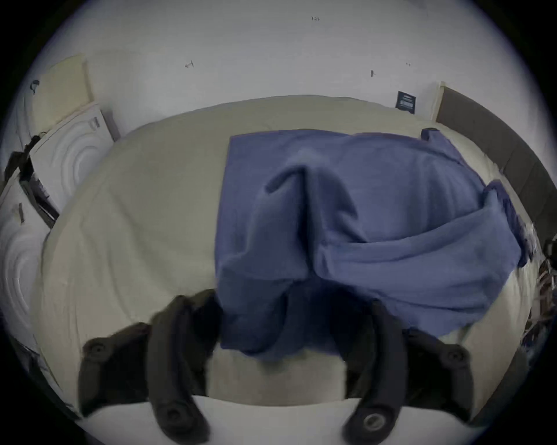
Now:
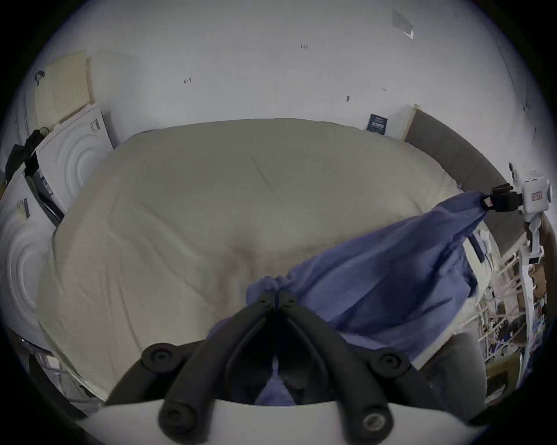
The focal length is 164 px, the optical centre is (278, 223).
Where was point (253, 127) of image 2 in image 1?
[266, 102]
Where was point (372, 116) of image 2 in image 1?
[399, 93]
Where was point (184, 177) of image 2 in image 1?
[168, 159]
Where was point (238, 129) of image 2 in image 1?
[248, 105]
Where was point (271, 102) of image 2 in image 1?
[285, 78]
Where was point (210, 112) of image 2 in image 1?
[215, 96]
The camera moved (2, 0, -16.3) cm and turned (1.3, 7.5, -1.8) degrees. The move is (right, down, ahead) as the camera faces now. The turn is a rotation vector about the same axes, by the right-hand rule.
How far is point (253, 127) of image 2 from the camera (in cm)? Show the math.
In image 1: (266, 102)
Lens distortion: too large to triangulate
Estimated depth ≈ 68.4 cm
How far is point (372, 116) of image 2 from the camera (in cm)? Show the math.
In image 1: (399, 93)
Lens distortion: too large to triangulate
Estimated depth ≈ 90.3 cm
